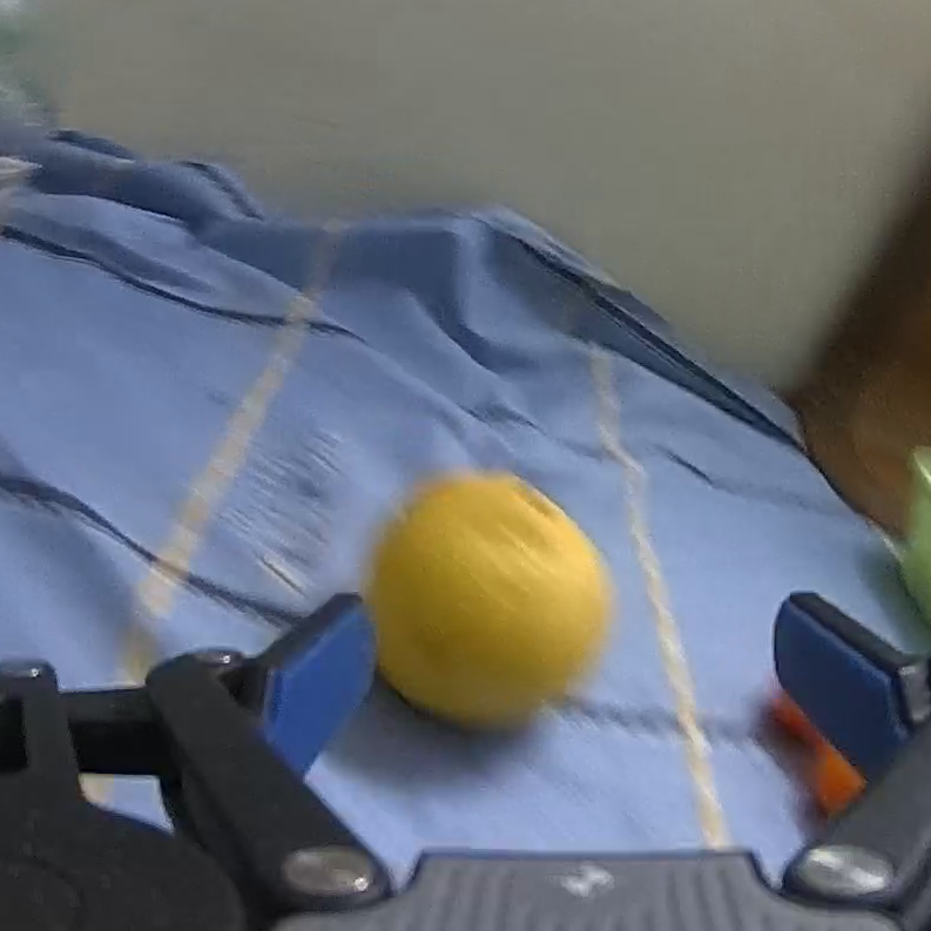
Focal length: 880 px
- narrower than 100 mm, the yellow fruit? (yes/no)
= Yes.
- i need the depth for the yellow fruit
In mm, please. Leave out the unit.
= 199
